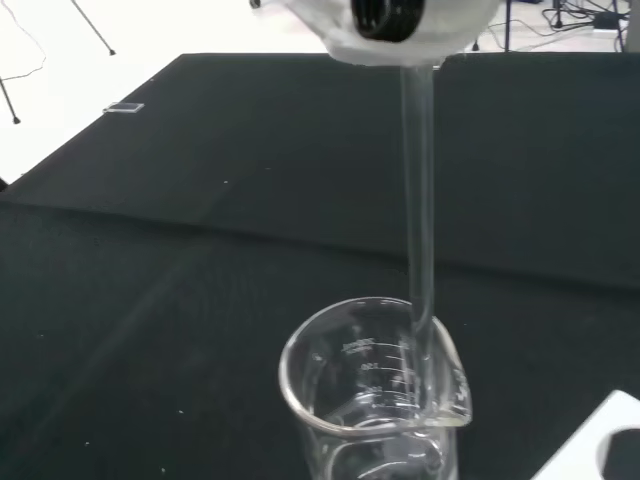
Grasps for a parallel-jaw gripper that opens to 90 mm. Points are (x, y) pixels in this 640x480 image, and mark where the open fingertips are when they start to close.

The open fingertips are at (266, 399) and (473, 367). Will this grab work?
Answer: Yes

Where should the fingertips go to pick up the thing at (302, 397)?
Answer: [[266, 420], [484, 384]]

